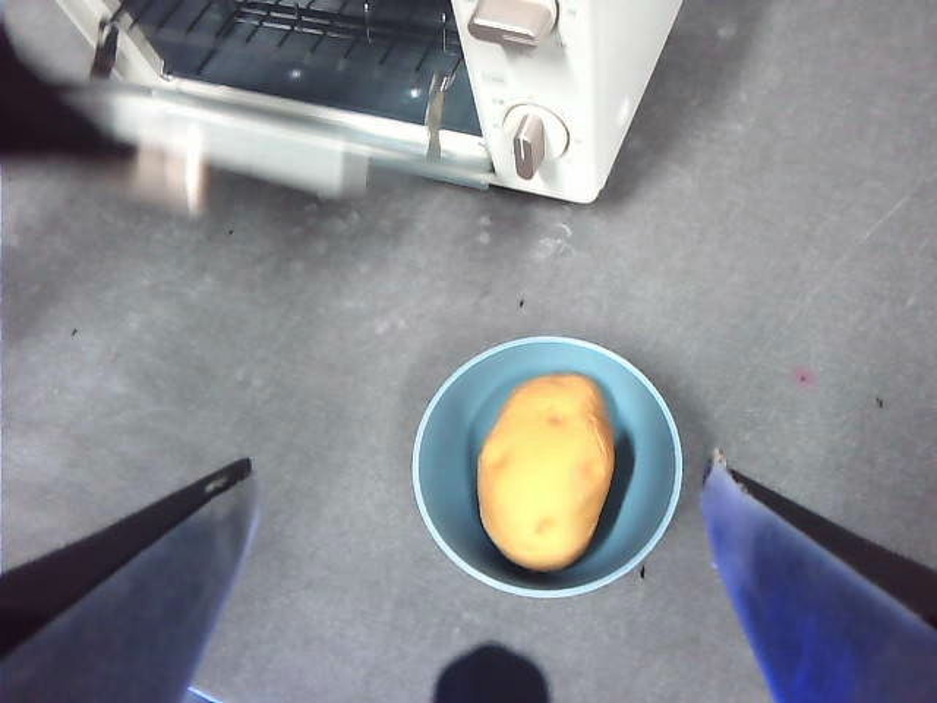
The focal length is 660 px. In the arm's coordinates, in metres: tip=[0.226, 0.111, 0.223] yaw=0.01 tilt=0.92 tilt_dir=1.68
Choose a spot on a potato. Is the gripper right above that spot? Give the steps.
Potato: pixel (548, 470)
Going straight down, the gripper lands at: (535, 634)
Offset right in the picture ≈ 0.011 m
Offset up in the picture ≈ 0.057 m
Picture right, in the arm's axes = (cos(yaw), sin(yaw)) = (cos(0.01), sin(0.01)) = (1.000, 0.010)
Picture up, in the arm's axes = (-sin(yaw), cos(yaw)) = (-0.010, 1.000)
Move = offset right × picture right + offset up × picture up = 0.011 × (1.000, 0.010) + 0.057 × (-0.010, 1.000) = (0.010, 0.057) m
New position = tip + move = (0.226, 0.111) + (0.010, 0.057) = (0.236, 0.168) m
Distance to move = √(0.010² + 0.057²) = 0.058 m
Lined up (within 0.02 m)? 0.058 ≥ 0.02, so no
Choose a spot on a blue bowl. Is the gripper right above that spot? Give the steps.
Blue bowl: pixel (445, 485)
Going straight down, the gripper lands at: (535, 634)
Offset right in the picture ≈ -0.039 m
Offset up in the picture ≈ 0.061 m
Picture right, in the arm's axes = (cos(yaw), sin(yaw)) = (cos(0.01), sin(0.01)) = (1.000, 0.010)
Picture up, in the arm's axes = (-sin(yaw), cos(yaw)) = (-0.010, 1.000)
Move = offset right × picture right + offset up × picture up = -0.039 × (1.000, 0.010) + 0.061 × (-0.010, 1.000) = (-0.040, 0.061) m
New position = tip + move = (0.226, 0.111) + (-0.040, 0.061) = (0.186, 0.172) m
Distance to move = √((-0.040)² + 0.061²) = 0.073 m
Lined up (within 0.02 m)? 0.073 ≥ 0.02, so no
